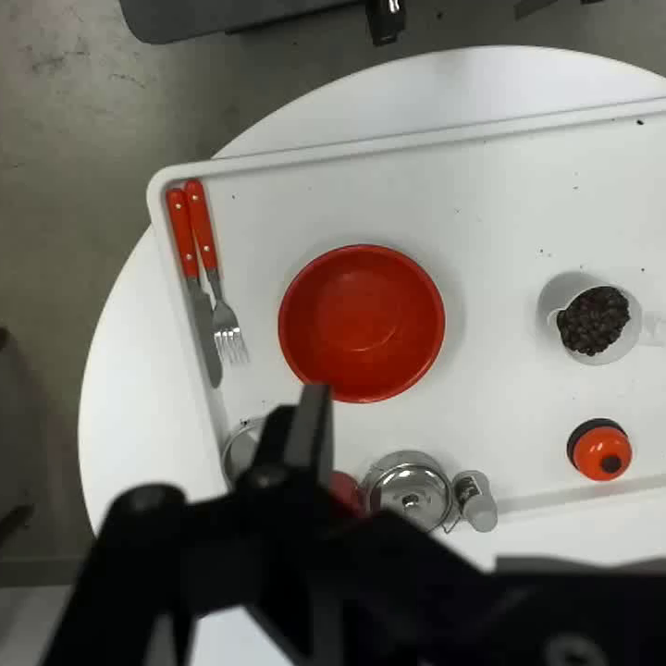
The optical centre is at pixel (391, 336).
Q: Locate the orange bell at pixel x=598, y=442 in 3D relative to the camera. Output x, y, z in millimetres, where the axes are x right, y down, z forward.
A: (233, 120, 759)
